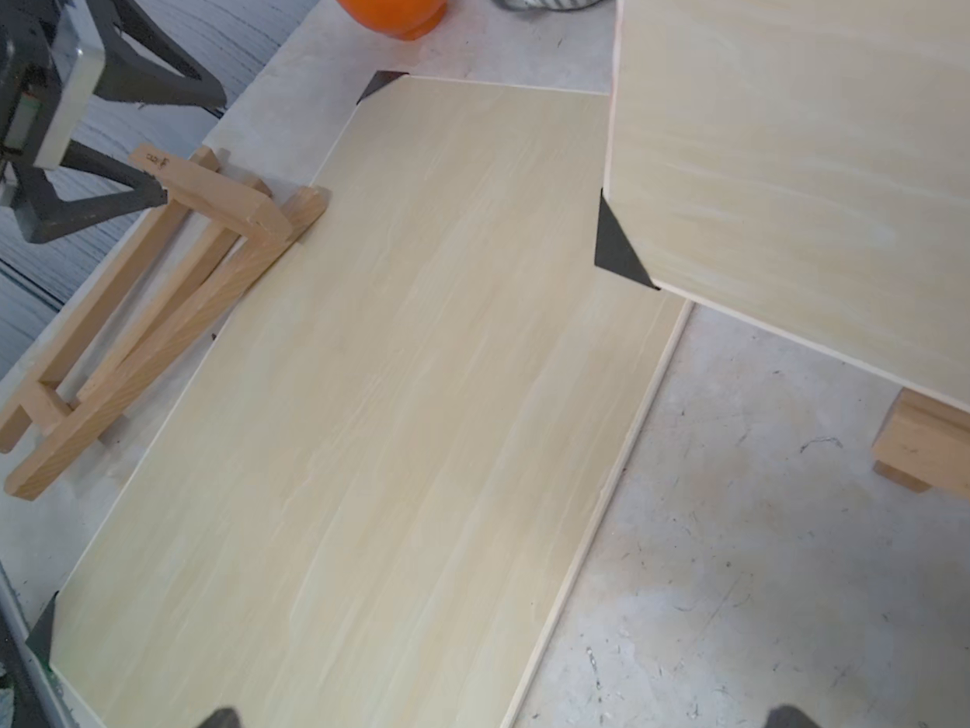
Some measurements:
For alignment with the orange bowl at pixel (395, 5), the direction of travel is left.
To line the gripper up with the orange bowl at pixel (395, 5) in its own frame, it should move 8.6 cm to the left and 17.2 cm up.
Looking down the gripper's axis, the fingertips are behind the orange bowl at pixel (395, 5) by 40.5 cm.
